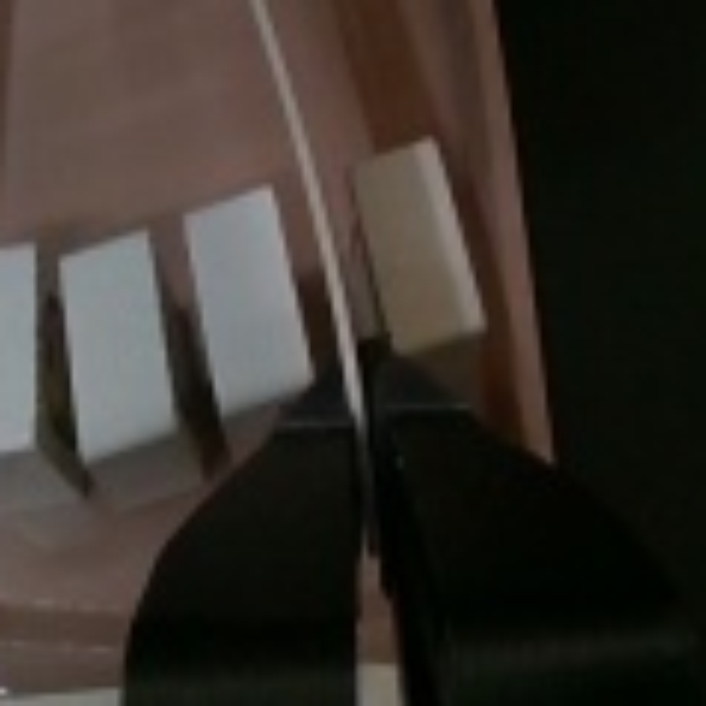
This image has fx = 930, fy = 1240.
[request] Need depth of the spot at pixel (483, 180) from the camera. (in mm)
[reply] 258 mm.
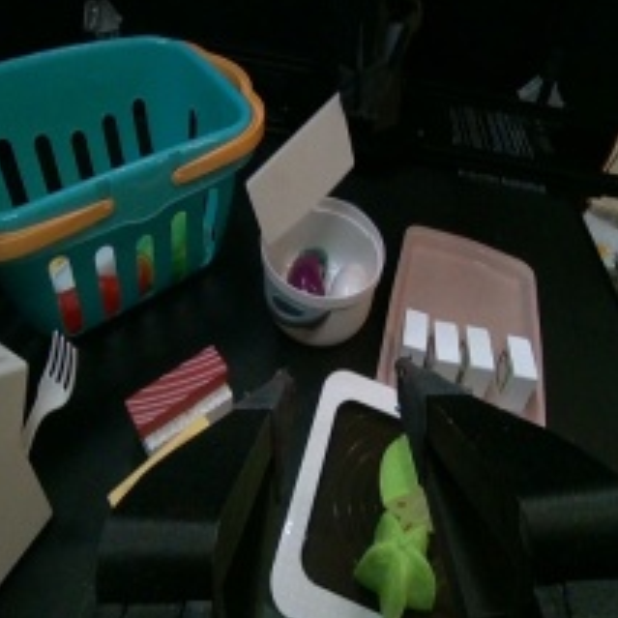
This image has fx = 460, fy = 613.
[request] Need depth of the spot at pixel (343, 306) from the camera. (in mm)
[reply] 403 mm.
